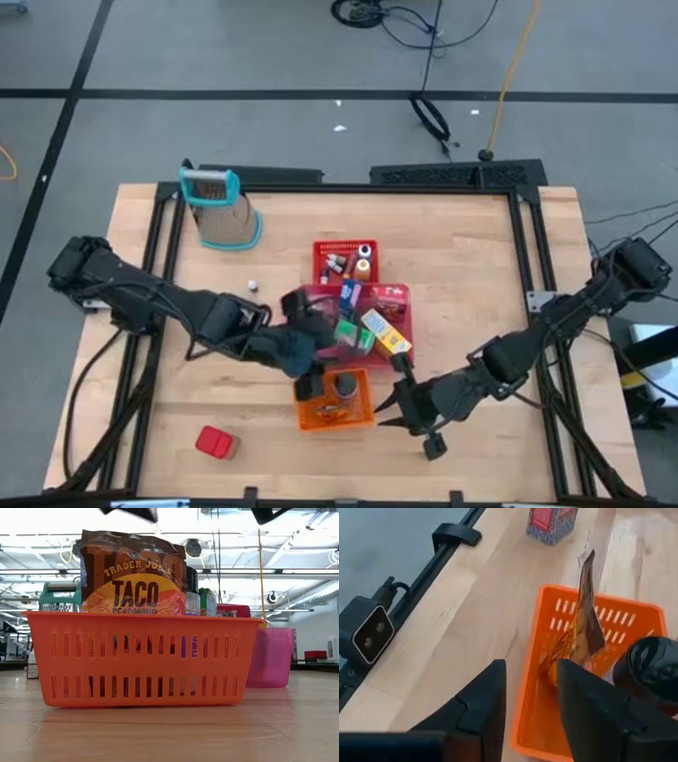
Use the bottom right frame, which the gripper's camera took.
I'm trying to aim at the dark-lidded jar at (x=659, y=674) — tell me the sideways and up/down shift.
73 mm right, 27 mm down

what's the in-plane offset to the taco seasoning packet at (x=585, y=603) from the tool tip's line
39 mm right, 1 mm up

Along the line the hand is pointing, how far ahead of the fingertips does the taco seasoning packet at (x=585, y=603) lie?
77 mm

